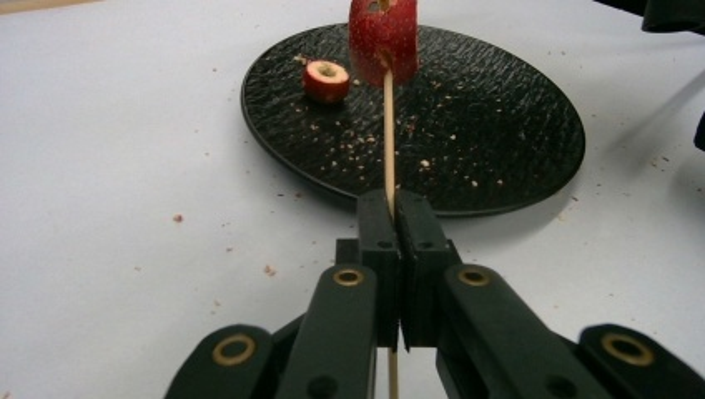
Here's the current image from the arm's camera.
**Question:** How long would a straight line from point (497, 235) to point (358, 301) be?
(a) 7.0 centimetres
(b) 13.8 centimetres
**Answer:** b

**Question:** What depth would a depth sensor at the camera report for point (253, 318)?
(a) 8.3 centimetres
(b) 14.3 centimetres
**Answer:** b

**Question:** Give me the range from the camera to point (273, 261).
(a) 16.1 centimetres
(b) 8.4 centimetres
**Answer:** a

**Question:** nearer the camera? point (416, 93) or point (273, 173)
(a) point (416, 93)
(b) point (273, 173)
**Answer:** b

